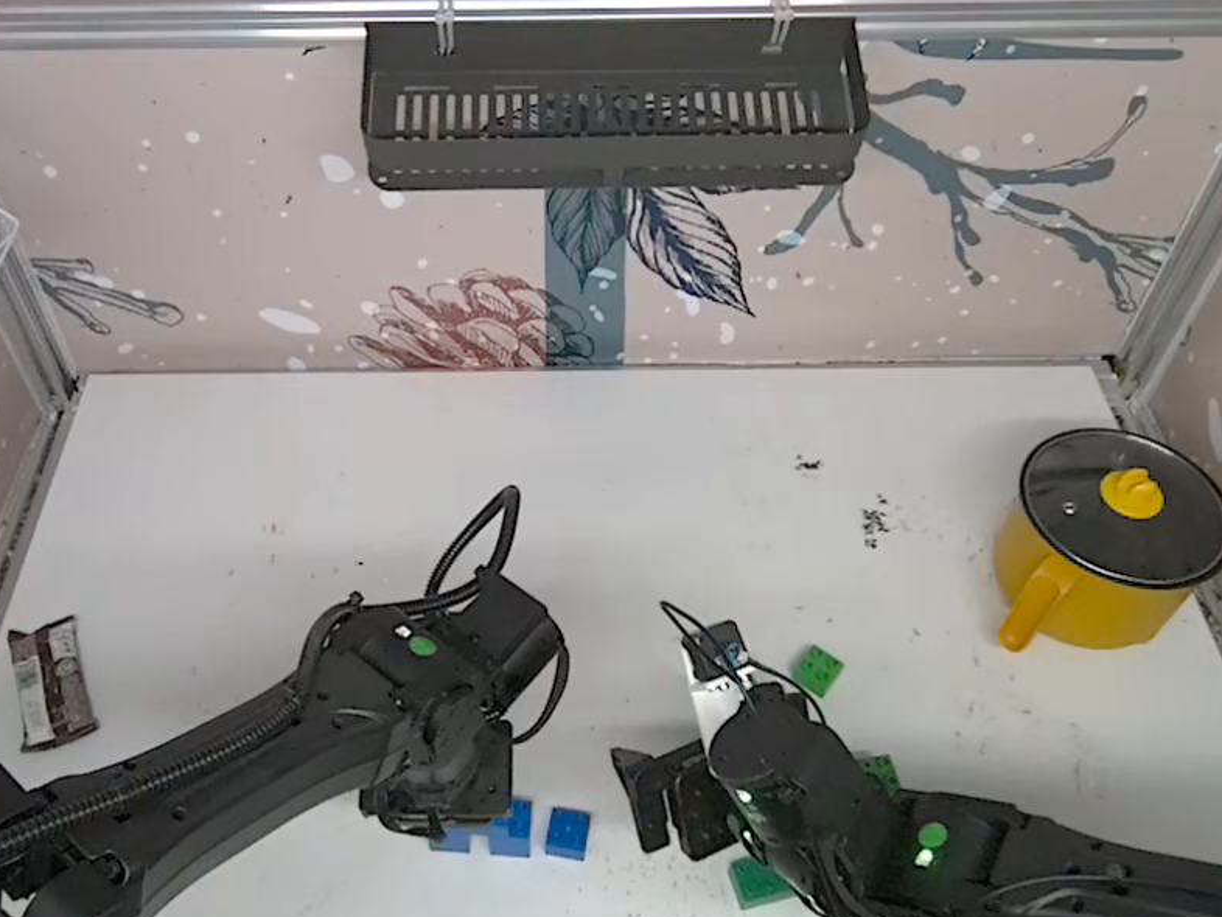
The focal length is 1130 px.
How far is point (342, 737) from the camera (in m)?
0.548
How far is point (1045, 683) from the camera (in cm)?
99.4
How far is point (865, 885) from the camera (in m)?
0.607
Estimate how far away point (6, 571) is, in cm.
113.7
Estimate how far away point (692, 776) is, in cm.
71.1
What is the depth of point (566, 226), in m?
1.140
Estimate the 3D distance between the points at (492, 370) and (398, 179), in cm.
37.3
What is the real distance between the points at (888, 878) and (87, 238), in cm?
95.0
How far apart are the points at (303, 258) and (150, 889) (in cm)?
81.3
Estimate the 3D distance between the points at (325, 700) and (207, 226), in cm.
70.9
